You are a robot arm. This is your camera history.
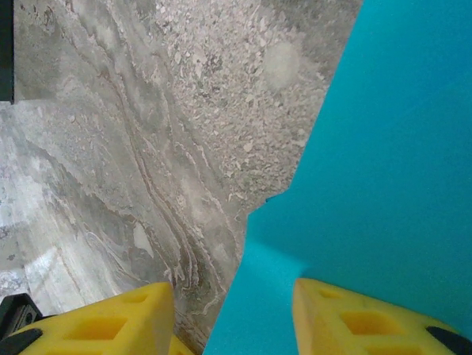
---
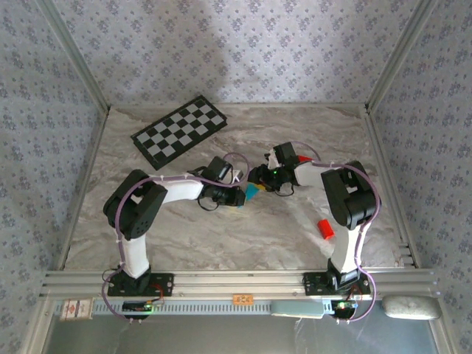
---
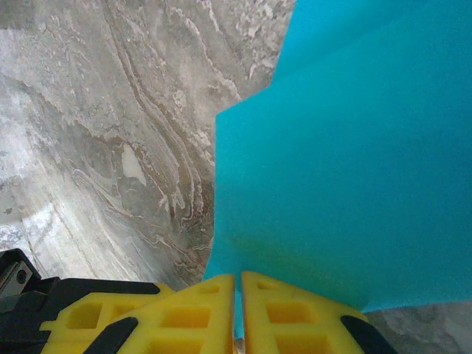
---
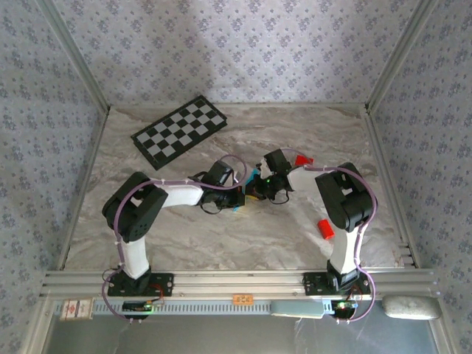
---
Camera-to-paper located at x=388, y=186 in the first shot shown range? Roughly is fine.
0.07 metres
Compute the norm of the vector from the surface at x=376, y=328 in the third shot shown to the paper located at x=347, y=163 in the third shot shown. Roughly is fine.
0.04 metres
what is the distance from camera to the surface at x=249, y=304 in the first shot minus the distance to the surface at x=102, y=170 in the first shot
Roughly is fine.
-0.08 metres
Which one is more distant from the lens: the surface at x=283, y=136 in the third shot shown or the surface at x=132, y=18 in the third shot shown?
the surface at x=132, y=18 in the third shot shown
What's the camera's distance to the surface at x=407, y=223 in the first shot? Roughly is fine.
0.07 metres
